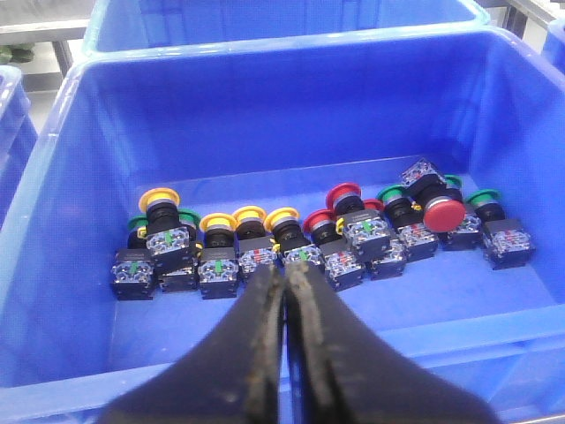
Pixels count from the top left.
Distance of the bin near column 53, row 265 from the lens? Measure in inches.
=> The bin near column 53, row 265 sits about 11.4 inches away.
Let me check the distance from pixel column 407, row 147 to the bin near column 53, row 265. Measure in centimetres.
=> Just about 40.3 centimetres.
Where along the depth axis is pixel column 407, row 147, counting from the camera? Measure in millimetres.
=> About 533 millimetres.
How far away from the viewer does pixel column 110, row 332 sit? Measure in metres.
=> The camera is 0.379 metres from pixel column 110, row 332.
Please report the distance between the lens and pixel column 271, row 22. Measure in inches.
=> 28.5 inches.
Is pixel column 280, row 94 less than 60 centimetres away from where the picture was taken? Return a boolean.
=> true
